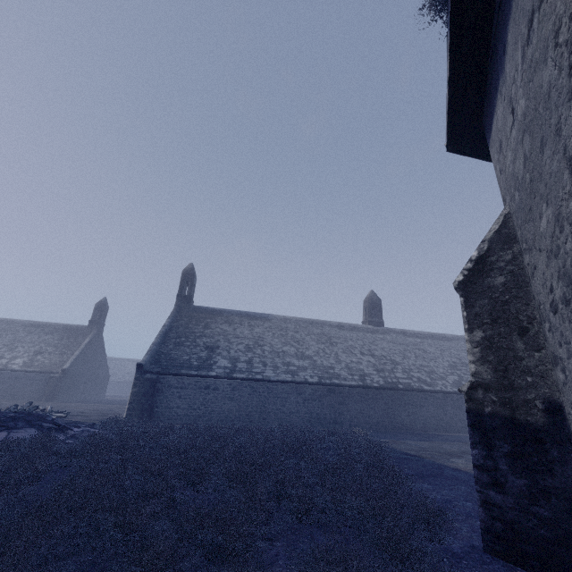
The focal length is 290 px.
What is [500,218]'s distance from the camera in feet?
16.1

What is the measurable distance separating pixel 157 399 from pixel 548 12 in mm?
20287

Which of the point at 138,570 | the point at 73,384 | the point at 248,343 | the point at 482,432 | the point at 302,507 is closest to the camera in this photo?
the point at 138,570

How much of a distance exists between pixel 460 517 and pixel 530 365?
11.1 feet

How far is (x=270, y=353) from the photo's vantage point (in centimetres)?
2170

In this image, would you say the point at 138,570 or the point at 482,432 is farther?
the point at 482,432

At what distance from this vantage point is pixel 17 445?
762cm

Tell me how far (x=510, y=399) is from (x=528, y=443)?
580mm

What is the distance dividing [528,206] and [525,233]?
1.51ft

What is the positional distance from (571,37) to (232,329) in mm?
23102

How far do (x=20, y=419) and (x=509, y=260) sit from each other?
15.2 meters

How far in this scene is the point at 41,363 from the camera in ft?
101

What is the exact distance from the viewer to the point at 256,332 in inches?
947

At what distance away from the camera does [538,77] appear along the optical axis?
310cm

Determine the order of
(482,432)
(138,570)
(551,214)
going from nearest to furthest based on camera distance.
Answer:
(138,570)
(551,214)
(482,432)

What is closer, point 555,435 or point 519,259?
point 555,435

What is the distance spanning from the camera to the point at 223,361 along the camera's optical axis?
1984 cm

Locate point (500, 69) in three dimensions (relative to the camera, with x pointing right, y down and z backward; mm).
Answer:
(3225, -3265, -4309)

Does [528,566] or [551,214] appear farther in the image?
[528,566]

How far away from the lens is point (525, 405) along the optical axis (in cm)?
406

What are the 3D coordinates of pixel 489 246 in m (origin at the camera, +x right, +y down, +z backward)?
(3.54, -0.69, -4.97)

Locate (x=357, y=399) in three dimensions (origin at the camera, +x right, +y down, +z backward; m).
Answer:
(4.99, 8.00, -20.08)

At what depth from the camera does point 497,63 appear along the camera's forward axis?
4.39 meters
